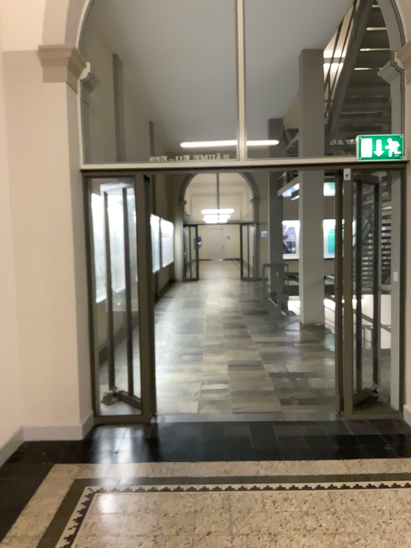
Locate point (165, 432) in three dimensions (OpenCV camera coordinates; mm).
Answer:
(-316, 1307, 3662)

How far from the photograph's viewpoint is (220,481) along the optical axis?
2932 millimetres

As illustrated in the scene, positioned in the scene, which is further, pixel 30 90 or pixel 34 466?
pixel 30 90

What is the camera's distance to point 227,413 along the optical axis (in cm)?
407

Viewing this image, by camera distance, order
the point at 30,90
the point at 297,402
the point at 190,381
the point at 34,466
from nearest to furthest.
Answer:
the point at 34,466 → the point at 30,90 → the point at 297,402 → the point at 190,381

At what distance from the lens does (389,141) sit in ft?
12.1

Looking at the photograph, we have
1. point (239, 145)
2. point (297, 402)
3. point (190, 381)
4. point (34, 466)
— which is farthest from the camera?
point (190, 381)

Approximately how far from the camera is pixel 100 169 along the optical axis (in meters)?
3.78

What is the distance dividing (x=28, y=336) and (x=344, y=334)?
2.57 metres

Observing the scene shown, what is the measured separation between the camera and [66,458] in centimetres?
327

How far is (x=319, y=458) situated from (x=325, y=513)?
0.64 m

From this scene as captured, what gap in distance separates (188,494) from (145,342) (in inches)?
56.6

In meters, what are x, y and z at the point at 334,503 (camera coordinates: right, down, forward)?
(0.75, 1.37, 2.69)

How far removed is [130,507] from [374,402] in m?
2.55

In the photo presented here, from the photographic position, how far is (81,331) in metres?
3.70

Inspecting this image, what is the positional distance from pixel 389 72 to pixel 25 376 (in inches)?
152

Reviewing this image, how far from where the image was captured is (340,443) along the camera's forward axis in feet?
11.3

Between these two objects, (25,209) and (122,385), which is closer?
(25,209)

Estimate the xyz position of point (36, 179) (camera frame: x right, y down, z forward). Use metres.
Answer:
(-1.27, -0.67, 3.48)

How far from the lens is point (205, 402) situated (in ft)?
14.2

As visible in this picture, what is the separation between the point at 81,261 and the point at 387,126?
2.94 metres

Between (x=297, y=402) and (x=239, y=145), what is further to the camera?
(x=297, y=402)

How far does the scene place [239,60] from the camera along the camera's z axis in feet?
12.2
